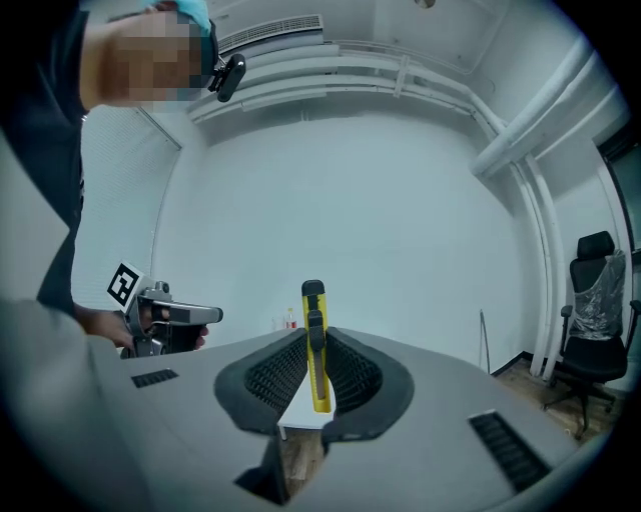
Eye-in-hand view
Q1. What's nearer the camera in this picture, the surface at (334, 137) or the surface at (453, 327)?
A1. Between the surface at (334, 137) and the surface at (453, 327), the lens is nearest to the surface at (453, 327).

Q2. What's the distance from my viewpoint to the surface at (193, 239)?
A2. The camera sees the surface at (193, 239) at a depth of 105.0 cm.

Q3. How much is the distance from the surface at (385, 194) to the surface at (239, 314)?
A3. The 3D distance between the surface at (385, 194) and the surface at (239, 314) comes to 135.3 cm.

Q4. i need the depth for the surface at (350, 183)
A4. The distance from the camera to the surface at (350, 183) is 106.6 cm.

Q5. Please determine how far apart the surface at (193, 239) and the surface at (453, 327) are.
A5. The direct distance between the surface at (193, 239) and the surface at (453, 327) works out to 216.3 cm.

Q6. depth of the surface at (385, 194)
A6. The picture puts the surface at (385, 194) at a depth of 103.6 cm.

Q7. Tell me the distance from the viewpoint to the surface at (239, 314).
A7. As far as I can tell, the surface at (239, 314) is 92.9 cm from the camera.

